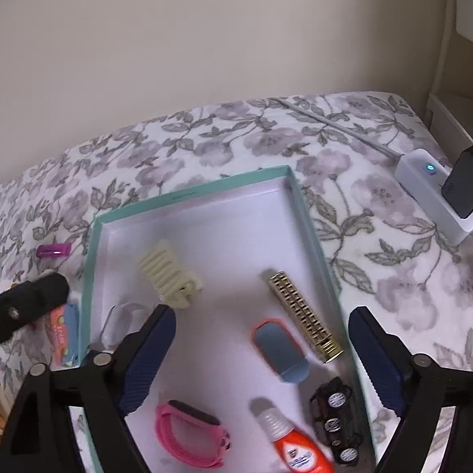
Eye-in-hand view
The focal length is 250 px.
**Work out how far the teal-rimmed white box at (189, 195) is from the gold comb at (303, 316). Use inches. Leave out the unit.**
6.6

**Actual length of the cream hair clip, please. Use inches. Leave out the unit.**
2.1

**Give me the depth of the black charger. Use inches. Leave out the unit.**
6.6

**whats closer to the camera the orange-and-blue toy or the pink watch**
pink watch

